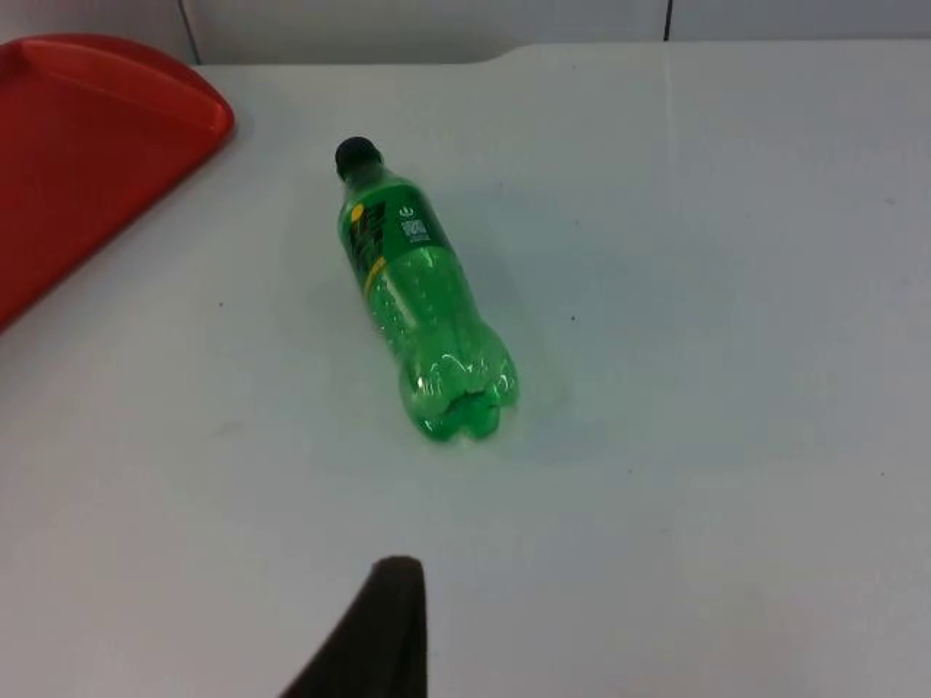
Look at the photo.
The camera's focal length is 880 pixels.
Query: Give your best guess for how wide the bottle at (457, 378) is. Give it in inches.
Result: Around 2.2 in across.
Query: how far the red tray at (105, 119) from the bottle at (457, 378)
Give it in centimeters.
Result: The distance is about 40.6 cm.
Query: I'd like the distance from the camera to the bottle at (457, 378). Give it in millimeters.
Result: It's about 448 mm away.
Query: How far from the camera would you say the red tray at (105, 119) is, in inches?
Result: It's 26.8 in away.
